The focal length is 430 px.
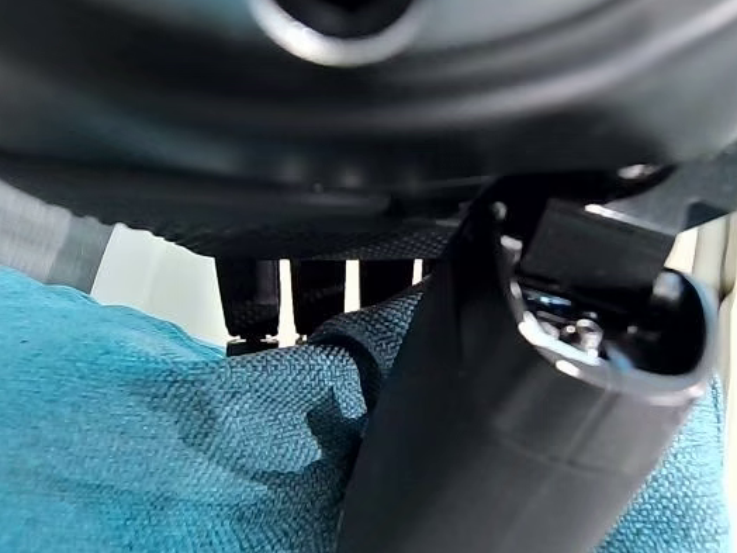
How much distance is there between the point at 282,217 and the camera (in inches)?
2.75

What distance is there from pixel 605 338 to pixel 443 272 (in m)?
0.027

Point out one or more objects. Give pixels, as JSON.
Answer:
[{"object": "teal cloth", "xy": [148, 487]}]

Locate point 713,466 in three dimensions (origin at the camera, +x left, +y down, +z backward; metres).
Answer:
(-0.077, 0.042, -0.093)

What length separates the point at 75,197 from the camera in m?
0.065

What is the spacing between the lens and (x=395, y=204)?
0.219 ft

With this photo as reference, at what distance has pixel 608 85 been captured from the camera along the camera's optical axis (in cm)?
5.1

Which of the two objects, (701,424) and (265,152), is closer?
(265,152)

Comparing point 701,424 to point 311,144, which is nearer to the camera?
point 311,144

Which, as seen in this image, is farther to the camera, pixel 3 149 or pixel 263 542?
pixel 263 542

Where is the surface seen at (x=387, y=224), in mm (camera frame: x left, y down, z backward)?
(-3, -9, -72)

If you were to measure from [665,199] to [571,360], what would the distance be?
0.030 m

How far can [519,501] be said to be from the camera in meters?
0.067

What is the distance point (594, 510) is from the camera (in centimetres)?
6.4

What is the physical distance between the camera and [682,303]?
69 mm

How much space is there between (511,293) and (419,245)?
27 mm

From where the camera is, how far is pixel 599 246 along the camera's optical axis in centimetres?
6.4
